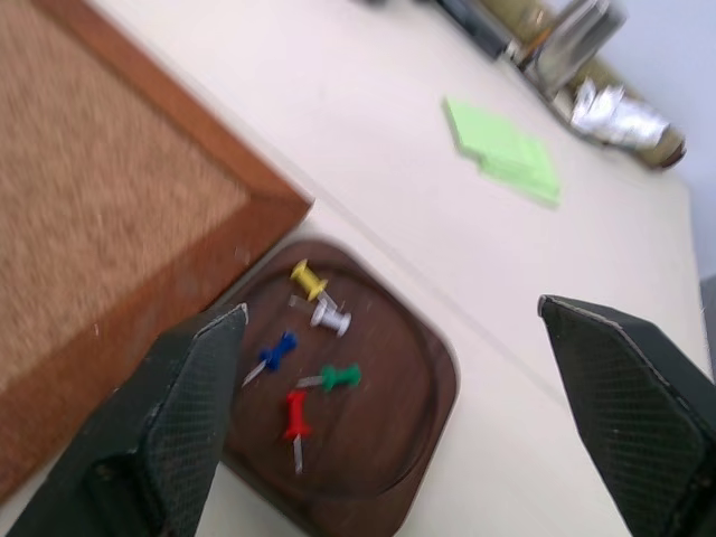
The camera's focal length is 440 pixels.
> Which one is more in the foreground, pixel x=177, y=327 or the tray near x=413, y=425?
pixel x=177, y=327
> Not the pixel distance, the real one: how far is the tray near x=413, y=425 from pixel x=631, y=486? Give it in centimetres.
approximately 10.3cm
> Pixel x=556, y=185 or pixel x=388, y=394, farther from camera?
pixel x=556, y=185
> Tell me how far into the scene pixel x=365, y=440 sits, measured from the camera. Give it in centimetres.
approximately 15.4cm
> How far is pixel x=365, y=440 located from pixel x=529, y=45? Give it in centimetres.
approximately 55.2cm
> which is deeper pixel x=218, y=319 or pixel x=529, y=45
pixel x=529, y=45
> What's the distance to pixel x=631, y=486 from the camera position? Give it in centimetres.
approximately 7.0cm
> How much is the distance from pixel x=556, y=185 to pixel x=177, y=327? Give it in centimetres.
approximately 40.0cm
